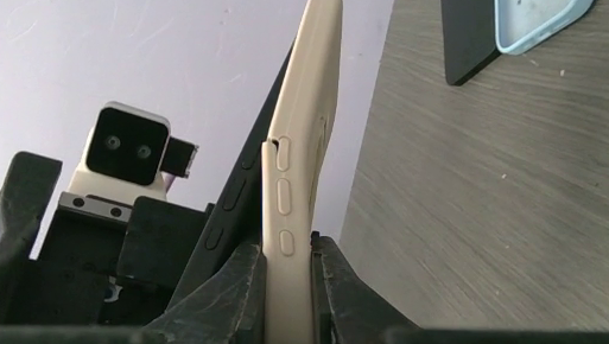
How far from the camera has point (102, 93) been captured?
59.9cm

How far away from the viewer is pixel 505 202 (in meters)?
0.326

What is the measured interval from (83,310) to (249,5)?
445 millimetres

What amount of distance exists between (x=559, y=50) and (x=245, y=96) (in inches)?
15.90

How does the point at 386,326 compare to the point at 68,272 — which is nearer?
the point at 386,326

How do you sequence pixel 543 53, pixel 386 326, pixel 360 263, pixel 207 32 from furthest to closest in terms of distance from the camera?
pixel 207 32 → pixel 360 263 → pixel 543 53 → pixel 386 326

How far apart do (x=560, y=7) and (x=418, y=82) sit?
182mm

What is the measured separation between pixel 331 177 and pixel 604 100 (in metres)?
0.450

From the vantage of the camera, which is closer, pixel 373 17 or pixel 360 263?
pixel 360 263

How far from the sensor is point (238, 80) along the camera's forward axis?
0.627 m

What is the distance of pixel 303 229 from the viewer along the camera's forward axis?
0.409ft

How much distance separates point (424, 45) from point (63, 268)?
0.353m

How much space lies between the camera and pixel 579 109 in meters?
0.275

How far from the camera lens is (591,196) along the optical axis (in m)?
0.259

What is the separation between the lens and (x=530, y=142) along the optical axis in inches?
12.19

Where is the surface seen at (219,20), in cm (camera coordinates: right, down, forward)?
(-9.9, -17.5, 60.0)

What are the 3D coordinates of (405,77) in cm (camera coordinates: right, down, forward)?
(9.7, -9.0, 49.8)

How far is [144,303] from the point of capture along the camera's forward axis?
26.4 centimetres

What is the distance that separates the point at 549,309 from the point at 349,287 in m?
0.223

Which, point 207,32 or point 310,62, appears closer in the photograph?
point 310,62

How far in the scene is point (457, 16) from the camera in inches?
15.62

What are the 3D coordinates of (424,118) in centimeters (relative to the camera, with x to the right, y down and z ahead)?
(10.4, -4.7, 45.1)

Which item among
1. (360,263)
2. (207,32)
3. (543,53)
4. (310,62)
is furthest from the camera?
(207,32)
